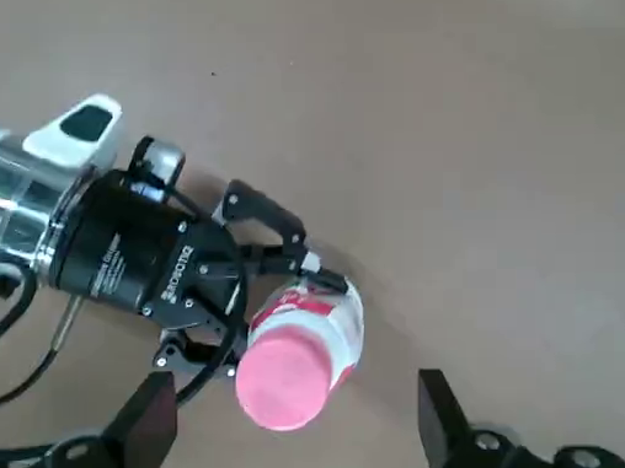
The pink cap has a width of 49 millimeters.
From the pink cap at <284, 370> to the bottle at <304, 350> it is 13 millimeters.
